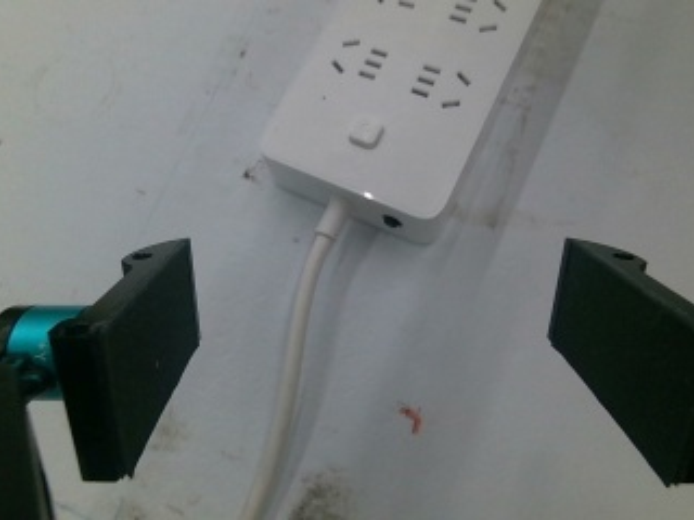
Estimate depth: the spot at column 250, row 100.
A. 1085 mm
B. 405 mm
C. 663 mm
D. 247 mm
D. 247 mm
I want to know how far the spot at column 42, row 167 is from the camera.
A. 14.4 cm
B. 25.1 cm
B. 25.1 cm
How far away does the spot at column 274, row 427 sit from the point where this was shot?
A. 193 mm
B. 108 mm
A. 193 mm
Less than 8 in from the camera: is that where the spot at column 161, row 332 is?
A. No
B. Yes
B. Yes
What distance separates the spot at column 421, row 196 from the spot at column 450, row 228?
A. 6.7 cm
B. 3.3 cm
B. 3.3 cm
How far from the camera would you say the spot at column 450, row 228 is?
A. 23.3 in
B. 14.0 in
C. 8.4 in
C. 8.4 in
